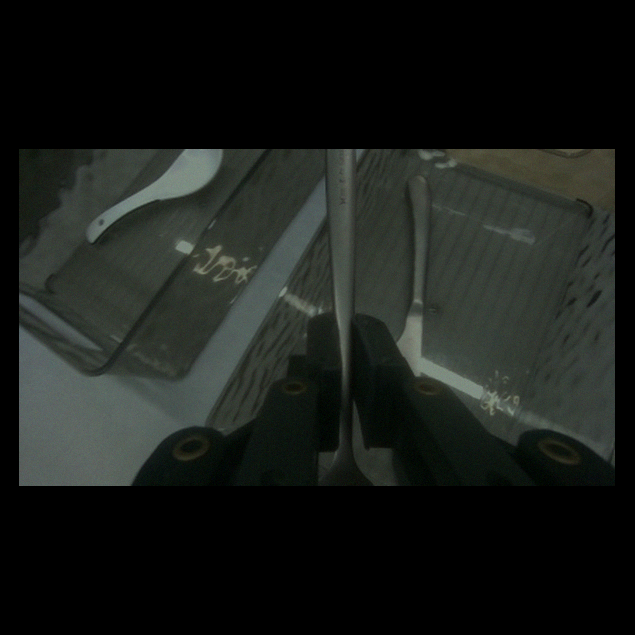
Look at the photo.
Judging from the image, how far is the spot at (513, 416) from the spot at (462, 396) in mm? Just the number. 32
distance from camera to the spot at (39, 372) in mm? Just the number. 232
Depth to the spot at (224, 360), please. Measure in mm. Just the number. 221
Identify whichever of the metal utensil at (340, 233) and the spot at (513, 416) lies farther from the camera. spot at (513, 416)
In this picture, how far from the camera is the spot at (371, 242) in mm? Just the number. 234
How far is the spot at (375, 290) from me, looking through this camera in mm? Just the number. 224
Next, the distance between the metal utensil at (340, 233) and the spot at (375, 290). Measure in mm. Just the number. 138
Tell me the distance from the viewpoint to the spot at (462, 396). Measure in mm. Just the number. 199
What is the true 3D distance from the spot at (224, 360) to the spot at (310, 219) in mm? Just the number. 128
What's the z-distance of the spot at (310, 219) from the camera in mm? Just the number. 245
